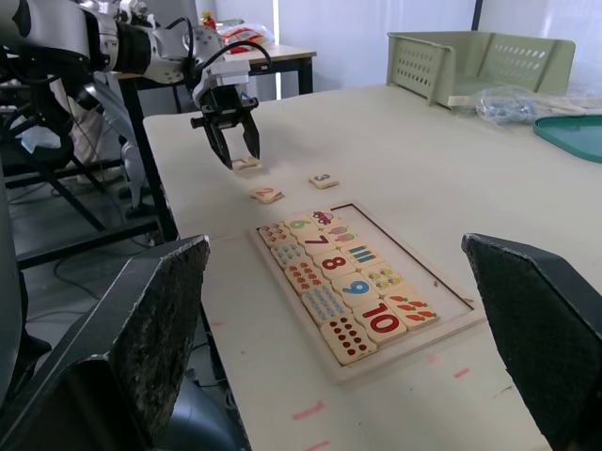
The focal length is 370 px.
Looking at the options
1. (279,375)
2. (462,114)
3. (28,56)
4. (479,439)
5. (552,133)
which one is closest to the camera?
(479,439)

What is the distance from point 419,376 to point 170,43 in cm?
45.6

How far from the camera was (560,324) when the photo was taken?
0.210ft

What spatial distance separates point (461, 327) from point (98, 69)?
46.5 centimetres

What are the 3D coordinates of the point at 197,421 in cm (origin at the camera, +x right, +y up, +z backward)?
(-12.8, -25.1, -45.4)

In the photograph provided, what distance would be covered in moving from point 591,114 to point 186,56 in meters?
0.642

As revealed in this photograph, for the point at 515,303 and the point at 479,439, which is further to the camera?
the point at 479,439

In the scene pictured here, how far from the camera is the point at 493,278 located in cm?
8.7

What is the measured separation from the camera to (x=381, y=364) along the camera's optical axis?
0.241 metres

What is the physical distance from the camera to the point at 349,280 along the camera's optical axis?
0.305 m

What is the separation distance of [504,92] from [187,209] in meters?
0.569

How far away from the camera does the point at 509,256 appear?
0.260 ft

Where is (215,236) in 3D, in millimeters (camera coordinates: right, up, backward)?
(-87, -15, -382)

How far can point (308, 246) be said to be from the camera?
0.348 m

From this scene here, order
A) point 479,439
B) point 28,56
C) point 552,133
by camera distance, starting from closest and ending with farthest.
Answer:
point 479,439 < point 28,56 < point 552,133

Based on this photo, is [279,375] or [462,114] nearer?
[279,375]

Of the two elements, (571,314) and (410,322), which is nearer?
(571,314)

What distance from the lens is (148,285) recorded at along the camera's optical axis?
0.221ft

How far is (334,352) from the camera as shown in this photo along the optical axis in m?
0.248

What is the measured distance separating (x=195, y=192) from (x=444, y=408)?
367 mm

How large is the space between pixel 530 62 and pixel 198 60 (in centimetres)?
68.1

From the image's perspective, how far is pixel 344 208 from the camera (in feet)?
1.344

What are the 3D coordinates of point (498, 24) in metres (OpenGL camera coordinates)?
(0.485, 0.481, -0.878)
